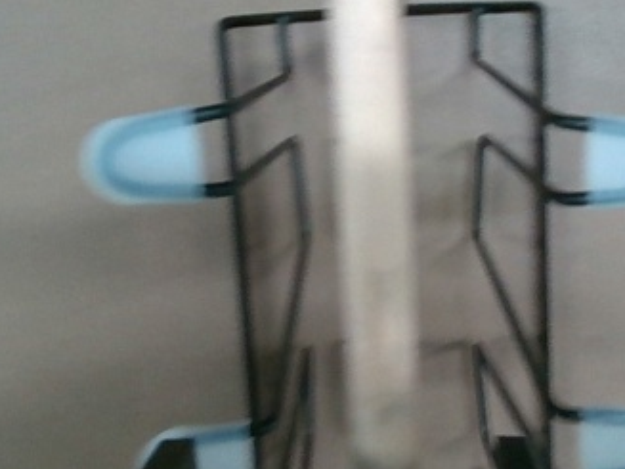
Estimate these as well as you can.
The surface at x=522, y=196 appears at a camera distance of 12.0 in.
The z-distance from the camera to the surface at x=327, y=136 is 12.2 in.
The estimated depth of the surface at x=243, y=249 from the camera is 12.7 in.
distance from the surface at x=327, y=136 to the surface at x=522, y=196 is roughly 3.4 in
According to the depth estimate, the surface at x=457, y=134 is 11.9 in from the camera.
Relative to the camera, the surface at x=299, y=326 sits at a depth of 13.0 in.
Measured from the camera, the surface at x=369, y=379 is 7.1 in away.
